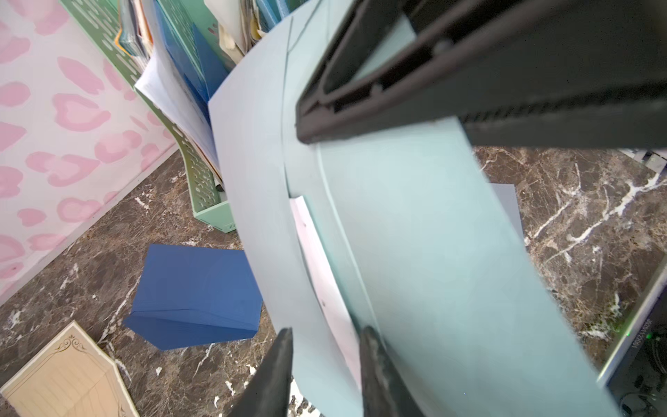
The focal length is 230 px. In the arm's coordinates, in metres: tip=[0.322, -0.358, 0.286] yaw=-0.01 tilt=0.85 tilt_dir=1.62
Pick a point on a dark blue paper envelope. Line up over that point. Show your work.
Dark blue paper envelope: at (198, 299)
Spot straight below the gripper: (339, 316)
Offset right in the image ≈ -0.226 m
Offset up in the image ≈ 0.024 m
Image right, in the arm's axes = (cos(yaw), sin(yaw)) = (cos(-0.01), sin(-0.01)) = (1.000, -0.010)
Image up, in the arm's axes = (-sin(yaw), cos(yaw)) = (0.010, 1.000)
Move = offset right × image right + offset up × image up = -0.226 × (1.000, -0.010) + 0.024 × (0.010, 1.000) = (-0.226, 0.026) m
Goal = tip + move = (0.322, -0.358) + (-0.226, 0.026) = (0.096, -0.332) m
Distance to move = √((-0.226)² + 0.026²) = 0.227 m
Lined up already (within 0.02 m)? 0.227 ≥ 0.02, so no
